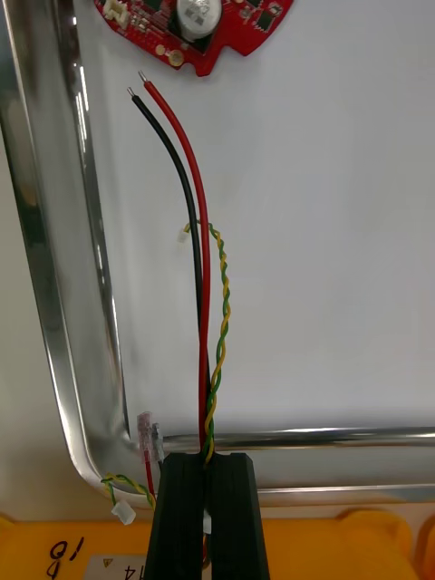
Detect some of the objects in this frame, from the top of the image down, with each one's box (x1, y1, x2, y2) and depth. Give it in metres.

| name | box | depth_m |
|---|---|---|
| red circuit board | [106, 0, 294, 76] | 0.144 |
| white connector | [102, 0, 130, 30] | 0.134 |
| metal tray | [0, 0, 435, 505] | 0.142 |
| yellow plastic case | [0, 511, 418, 580] | 0.206 |

